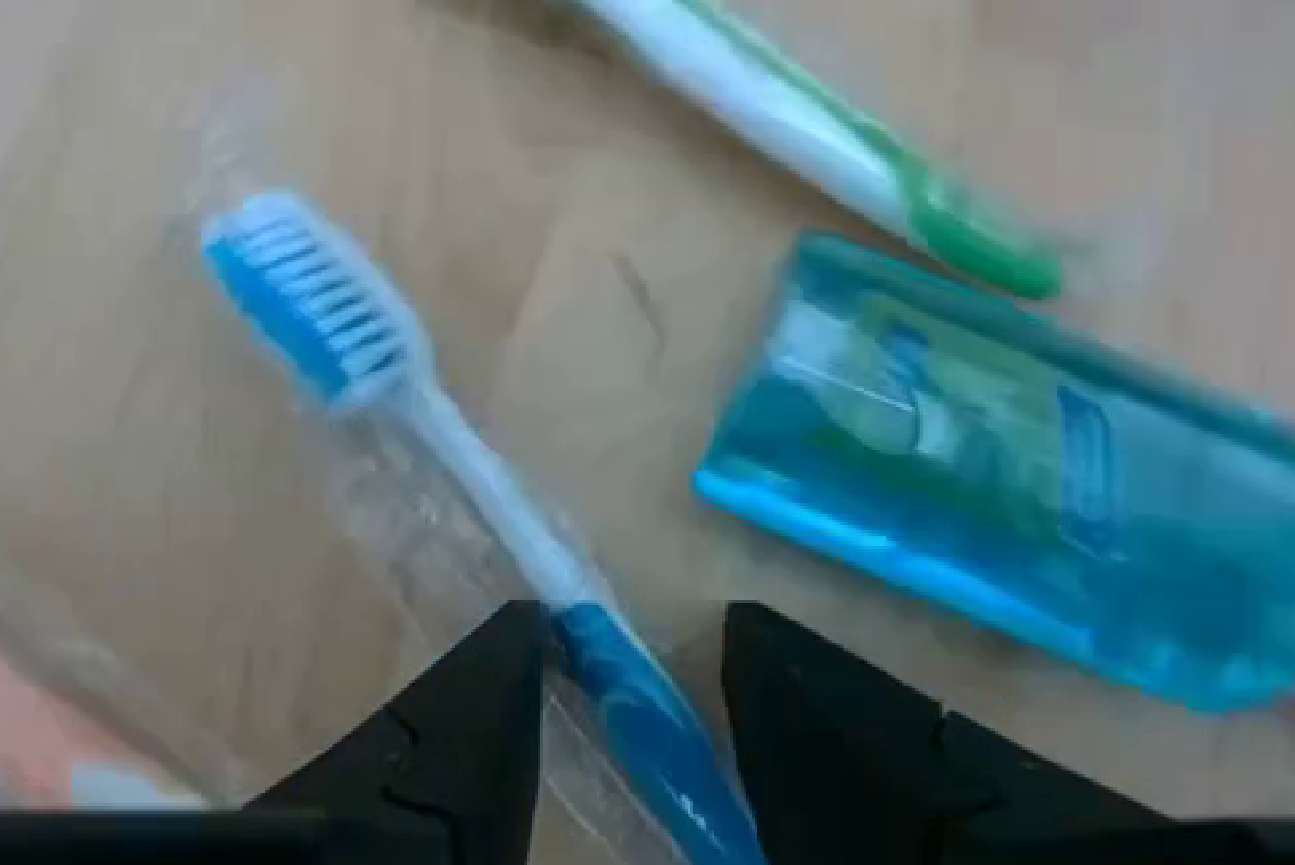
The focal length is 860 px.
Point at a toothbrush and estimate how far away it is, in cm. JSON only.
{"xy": [718, 62], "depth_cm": 10.1}
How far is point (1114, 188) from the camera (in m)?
0.105
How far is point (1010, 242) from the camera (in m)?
0.101
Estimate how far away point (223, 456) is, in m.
0.104
